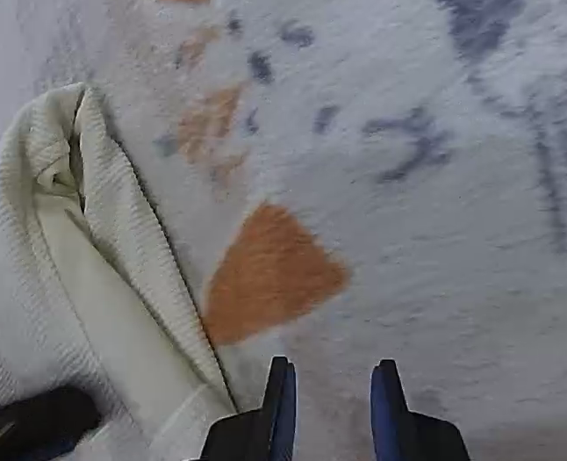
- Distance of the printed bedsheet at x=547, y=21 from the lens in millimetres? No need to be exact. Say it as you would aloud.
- ninety-six millimetres
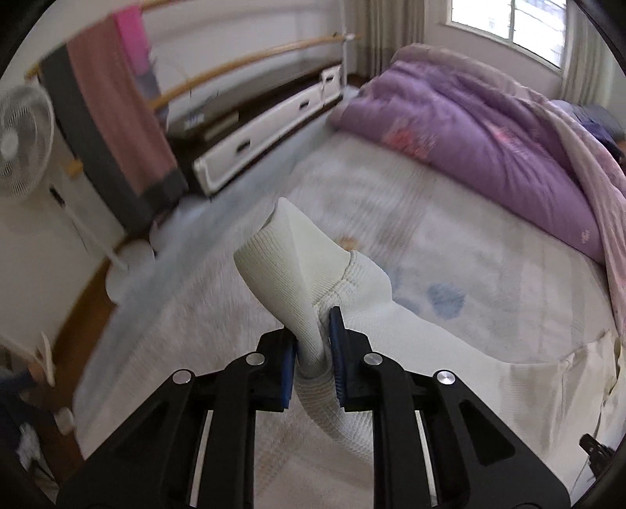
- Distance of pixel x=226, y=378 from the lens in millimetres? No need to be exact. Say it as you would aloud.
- sixty-seven millimetres
